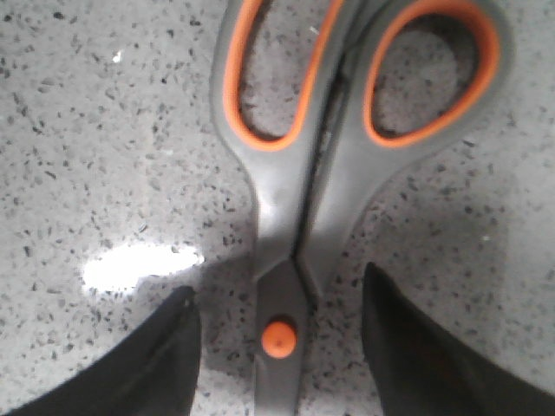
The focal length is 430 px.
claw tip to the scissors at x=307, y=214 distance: 1 inch.
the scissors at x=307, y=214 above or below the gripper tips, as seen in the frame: Above.
